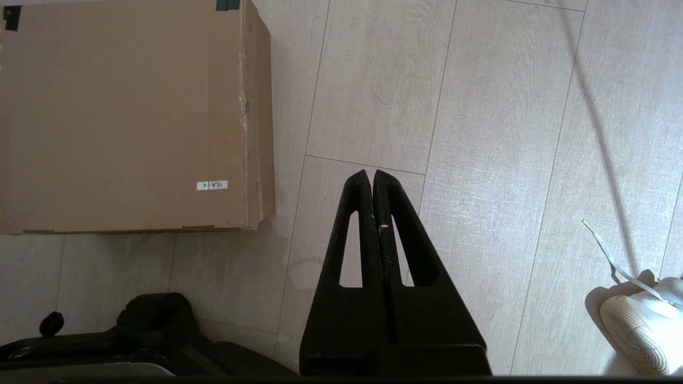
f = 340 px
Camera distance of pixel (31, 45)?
I'd estimate 17.9 in.
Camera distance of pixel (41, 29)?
I'd estimate 17.9 in.
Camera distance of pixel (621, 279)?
I'd estimate 22.2 in.
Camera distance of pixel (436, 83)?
I'd estimate 21.9 in.
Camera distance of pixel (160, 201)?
I'd estimate 17.6 in.
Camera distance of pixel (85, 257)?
I'd estimate 23.8 in.
